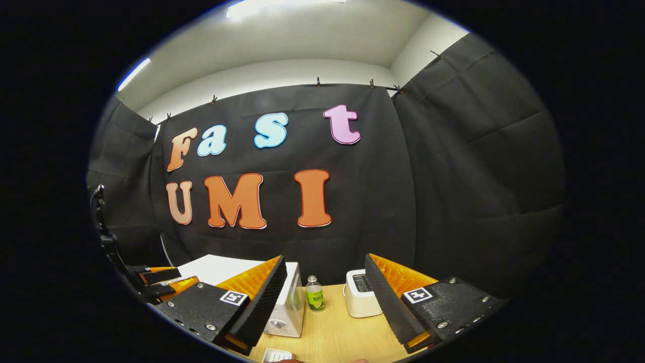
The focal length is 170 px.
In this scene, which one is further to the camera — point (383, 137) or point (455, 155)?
point (383, 137)

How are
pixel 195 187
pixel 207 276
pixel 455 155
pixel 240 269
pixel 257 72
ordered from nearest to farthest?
pixel 207 276 → pixel 240 269 → pixel 455 155 → pixel 195 187 → pixel 257 72

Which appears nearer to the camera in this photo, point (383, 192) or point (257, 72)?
point (383, 192)

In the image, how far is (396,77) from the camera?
1391mm

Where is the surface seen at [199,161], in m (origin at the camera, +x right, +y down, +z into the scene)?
(-0.741, -0.161, 0.739)

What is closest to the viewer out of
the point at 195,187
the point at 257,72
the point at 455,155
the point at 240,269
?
the point at 240,269

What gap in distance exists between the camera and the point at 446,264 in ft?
1.751

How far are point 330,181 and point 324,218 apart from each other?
0.665ft

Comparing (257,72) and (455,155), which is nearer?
(455,155)

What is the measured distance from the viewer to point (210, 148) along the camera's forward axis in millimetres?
756

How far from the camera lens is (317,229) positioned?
2.458 feet

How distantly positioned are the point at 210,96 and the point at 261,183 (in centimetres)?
111.0

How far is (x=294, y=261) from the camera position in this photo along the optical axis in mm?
715

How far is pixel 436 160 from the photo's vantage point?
693 millimetres

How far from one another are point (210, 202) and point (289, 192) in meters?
0.463

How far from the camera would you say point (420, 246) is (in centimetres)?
73.1

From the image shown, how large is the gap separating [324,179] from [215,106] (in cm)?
96.5

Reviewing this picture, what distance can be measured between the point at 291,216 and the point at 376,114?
83.6 centimetres

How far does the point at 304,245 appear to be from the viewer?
73.2cm

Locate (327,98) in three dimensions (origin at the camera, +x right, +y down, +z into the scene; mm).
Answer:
(22, -621, 875)

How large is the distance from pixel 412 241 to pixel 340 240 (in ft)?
1.384

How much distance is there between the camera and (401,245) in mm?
757

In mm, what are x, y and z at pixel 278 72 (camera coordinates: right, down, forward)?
(-418, -1168, 1076)
